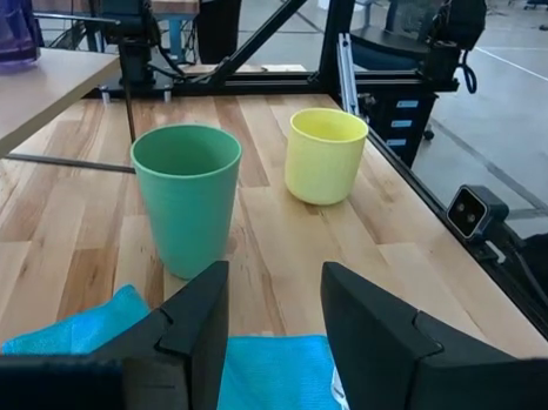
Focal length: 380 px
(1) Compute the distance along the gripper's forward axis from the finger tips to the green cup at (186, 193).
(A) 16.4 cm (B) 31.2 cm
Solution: A
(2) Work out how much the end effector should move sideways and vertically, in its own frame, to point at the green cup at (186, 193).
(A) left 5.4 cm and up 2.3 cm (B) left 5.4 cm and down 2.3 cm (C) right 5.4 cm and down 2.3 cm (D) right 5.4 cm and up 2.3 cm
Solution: B
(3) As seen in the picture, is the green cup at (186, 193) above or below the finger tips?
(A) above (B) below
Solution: A
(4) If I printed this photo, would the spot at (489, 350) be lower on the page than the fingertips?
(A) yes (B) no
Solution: A
